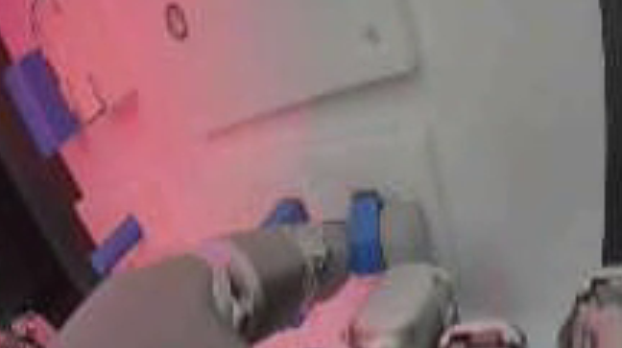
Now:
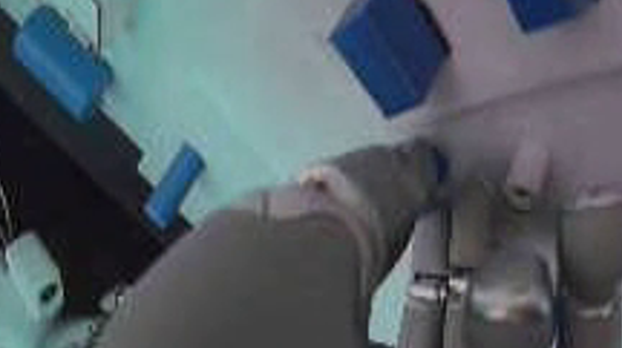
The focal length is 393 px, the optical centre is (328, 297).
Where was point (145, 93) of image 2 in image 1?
[108, 159]
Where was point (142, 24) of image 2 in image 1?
[125, 121]
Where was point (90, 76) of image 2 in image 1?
[63, 125]
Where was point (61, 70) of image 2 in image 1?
[45, 117]
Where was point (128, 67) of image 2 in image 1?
[100, 135]
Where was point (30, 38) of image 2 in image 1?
[22, 72]
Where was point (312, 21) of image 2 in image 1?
[252, 193]
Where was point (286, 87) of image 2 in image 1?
[224, 218]
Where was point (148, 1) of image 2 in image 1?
[137, 111]
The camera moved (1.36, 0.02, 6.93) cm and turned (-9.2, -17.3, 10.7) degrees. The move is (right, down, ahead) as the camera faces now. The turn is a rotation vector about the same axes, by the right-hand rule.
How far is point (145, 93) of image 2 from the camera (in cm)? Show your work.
Match in image 1: (108, 159)
Lens distortion: too large to triangulate
Depth: about 20.7 cm
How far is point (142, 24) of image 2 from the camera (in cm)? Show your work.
Match in image 1: (125, 121)
Lens distortion: too large to triangulate
Depth: about 15.4 cm
